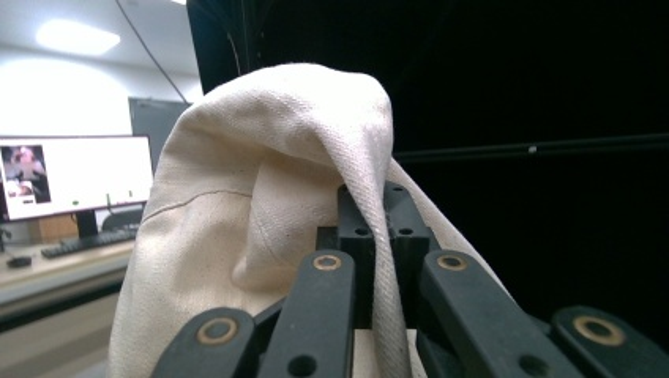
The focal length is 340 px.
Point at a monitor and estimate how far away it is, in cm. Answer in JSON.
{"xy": [79, 175], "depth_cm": 163.7}
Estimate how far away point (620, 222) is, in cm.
80.8
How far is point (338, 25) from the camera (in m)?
1.078
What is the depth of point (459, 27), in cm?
92.3
